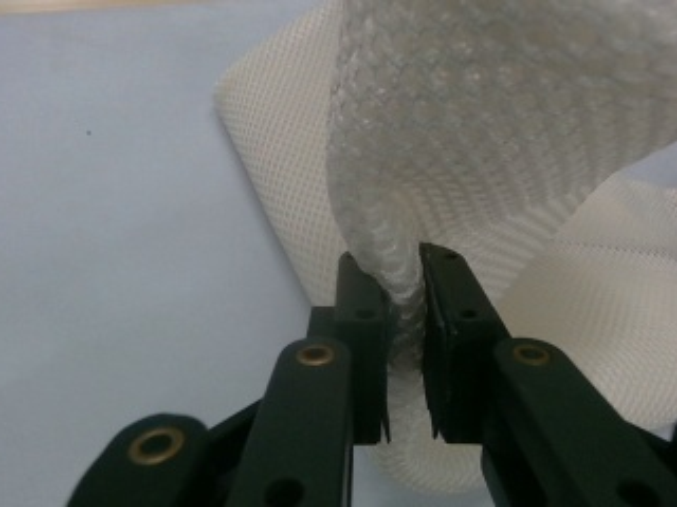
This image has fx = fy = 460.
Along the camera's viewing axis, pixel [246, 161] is 243 mm out.
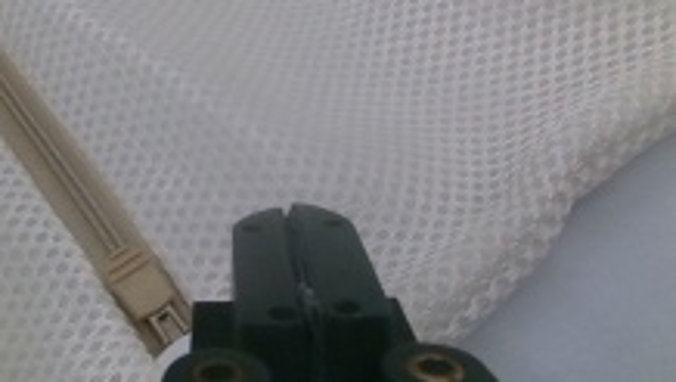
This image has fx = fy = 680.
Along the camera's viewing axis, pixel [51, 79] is 175 mm out.
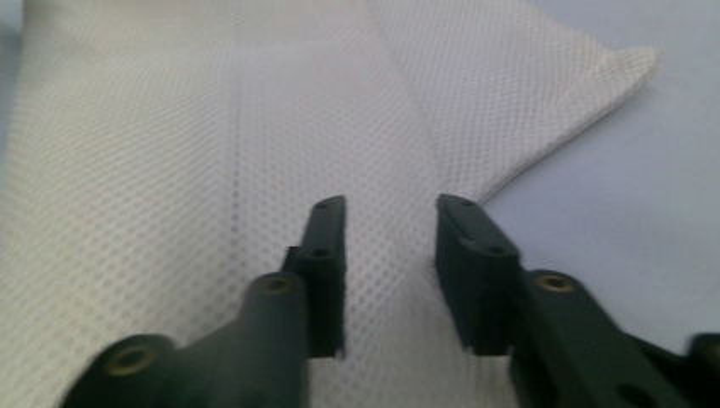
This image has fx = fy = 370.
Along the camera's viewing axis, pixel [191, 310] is 105 mm out.
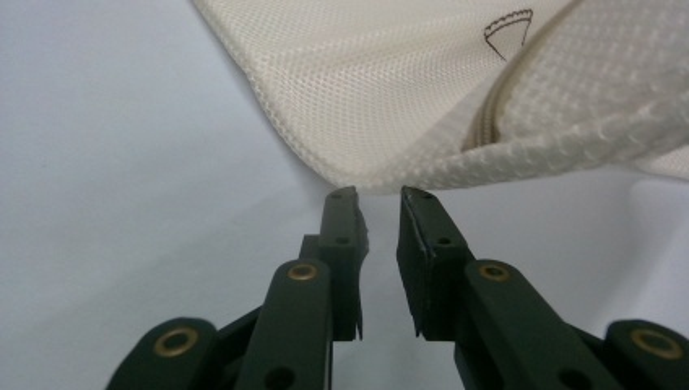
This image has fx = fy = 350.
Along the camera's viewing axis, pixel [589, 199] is 207 mm out.
